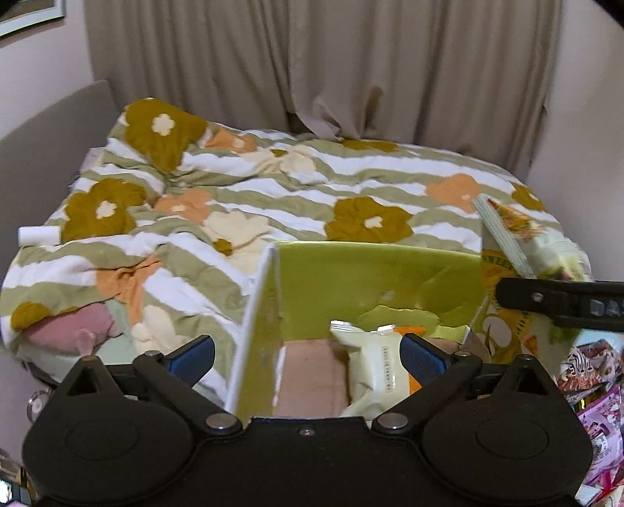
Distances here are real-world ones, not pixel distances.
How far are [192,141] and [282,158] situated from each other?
1.036 ft

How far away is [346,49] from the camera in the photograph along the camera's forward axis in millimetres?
871

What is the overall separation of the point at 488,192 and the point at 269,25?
1041 mm

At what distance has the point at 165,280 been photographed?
0.556 meters

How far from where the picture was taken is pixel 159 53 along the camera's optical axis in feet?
2.855

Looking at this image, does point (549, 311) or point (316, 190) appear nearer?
point (549, 311)

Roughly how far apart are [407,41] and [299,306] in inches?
45.70

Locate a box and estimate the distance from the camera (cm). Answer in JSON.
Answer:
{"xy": [374, 281], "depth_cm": 28.4}

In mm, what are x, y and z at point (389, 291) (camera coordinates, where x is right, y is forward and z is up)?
(84, 294, -22)

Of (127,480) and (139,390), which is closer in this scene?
(127,480)

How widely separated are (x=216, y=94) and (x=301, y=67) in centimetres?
42.5

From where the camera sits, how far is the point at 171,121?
2.603 ft

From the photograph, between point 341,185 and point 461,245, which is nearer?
point 461,245

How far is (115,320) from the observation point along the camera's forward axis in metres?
0.527

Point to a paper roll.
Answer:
(39, 236)

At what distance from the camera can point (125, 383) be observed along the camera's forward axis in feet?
0.272

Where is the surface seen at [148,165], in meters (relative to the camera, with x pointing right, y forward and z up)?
(-0.539, 0.828, 0.356)

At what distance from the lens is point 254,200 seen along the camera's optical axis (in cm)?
80.8

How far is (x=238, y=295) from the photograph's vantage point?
56.2 centimetres
